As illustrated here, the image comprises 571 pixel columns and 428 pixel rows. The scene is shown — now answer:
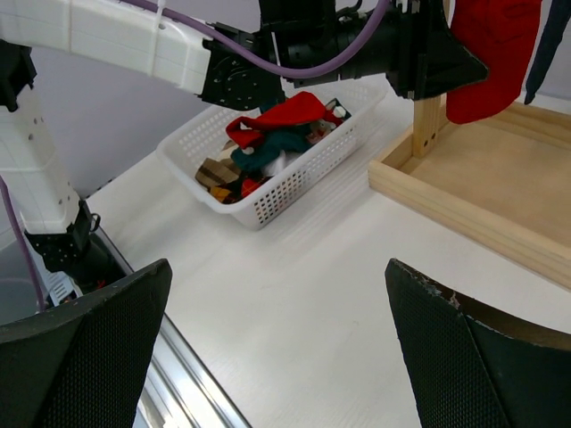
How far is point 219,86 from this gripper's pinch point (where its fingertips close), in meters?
0.246

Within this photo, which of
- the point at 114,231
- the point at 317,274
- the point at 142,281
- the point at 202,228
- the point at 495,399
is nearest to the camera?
the point at 495,399

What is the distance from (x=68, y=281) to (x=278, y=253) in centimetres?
38.1

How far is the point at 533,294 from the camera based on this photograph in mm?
403

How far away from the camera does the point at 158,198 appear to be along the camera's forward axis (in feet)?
2.278

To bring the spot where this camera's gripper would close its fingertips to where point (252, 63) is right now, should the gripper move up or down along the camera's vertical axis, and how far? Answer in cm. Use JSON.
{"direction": "up", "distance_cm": 16.3}

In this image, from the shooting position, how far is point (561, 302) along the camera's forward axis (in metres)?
0.390

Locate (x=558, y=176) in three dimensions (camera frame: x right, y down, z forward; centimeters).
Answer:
(38.8, -5.8, 49.2)

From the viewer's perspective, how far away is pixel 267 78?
0.337 m

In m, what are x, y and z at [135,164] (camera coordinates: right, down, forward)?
(-0.376, -0.131, 0.870)

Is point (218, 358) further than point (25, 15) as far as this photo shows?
Yes

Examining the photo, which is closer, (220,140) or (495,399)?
(495,399)

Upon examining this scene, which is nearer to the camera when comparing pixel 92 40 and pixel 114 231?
pixel 92 40

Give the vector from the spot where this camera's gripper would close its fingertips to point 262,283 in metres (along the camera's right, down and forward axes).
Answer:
(-0.029, 0.077, 0.358)

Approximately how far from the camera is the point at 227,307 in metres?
0.497

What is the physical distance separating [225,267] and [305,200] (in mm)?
172

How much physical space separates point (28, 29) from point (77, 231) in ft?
0.922

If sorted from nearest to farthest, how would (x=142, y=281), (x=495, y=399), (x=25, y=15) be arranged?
1. (x=495, y=399)
2. (x=142, y=281)
3. (x=25, y=15)

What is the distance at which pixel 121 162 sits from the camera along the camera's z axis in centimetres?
84.7

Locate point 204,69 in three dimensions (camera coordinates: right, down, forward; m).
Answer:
(-0.076, -0.139, 0.326)

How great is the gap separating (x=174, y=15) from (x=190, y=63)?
45mm

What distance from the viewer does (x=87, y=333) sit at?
85mm

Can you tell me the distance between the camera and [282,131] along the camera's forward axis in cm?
61.5

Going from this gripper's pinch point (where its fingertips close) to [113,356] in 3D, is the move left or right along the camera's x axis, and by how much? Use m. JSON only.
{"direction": "left", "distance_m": 0.045}

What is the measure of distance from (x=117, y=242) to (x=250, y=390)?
0.384 meters

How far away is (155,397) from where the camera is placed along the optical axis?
17.15 inches

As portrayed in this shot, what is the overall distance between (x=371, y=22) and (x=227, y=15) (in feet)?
2.259
